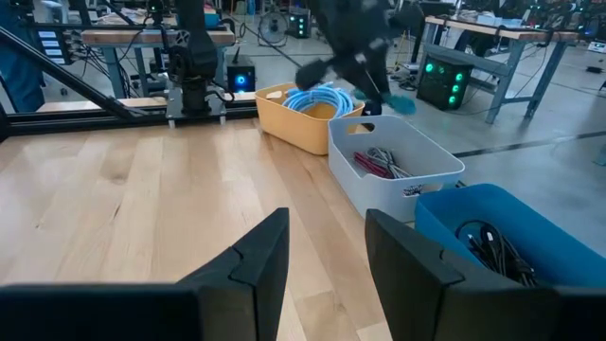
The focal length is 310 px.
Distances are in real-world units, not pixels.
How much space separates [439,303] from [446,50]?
385.1cm

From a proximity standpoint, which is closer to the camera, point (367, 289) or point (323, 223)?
point (367, 289)

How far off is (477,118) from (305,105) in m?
3.131

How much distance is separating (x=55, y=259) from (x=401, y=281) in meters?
0.405

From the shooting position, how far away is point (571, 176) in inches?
87.27

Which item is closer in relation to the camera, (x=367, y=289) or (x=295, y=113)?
(x=367, y=289)

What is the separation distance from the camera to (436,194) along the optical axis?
377mm

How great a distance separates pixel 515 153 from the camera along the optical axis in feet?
8.192

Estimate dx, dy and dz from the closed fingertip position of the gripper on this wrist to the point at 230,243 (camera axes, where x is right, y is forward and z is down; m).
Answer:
(-0.097, 0.266, 0.073)

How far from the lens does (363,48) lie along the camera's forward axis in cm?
40.0

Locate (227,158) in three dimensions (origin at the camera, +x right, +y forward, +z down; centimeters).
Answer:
(-13.2, 55.3, -1.9)

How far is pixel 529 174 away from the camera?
221.7cm

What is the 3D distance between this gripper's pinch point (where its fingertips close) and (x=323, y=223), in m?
0.313

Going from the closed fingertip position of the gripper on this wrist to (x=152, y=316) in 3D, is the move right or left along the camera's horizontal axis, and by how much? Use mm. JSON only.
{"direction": "left", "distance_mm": 27}

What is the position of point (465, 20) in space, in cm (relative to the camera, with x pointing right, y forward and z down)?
(172.6, 320.3, -156.0)

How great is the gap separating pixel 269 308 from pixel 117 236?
380mm

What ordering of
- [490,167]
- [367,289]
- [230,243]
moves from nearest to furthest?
[367,289] → [230,243] → [490,167]

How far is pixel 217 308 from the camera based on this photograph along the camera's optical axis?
3.8 cm

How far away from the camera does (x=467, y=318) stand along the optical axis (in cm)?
5.3

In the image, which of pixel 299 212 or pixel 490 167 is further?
pixel 490 167

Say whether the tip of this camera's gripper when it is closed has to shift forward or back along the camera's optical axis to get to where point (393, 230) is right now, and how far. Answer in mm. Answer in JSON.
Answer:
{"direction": "back", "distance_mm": 23}

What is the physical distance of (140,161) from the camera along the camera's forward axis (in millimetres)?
528

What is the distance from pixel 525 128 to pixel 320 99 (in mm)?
3198

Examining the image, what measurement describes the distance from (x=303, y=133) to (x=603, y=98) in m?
5.333

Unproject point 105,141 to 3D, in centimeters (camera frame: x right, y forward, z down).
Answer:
(-37.5, 58.6, -5.2)

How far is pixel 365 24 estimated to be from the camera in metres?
0.384

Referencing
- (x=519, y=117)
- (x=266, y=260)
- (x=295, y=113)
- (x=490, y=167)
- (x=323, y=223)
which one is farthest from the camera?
(x=519, y=117)
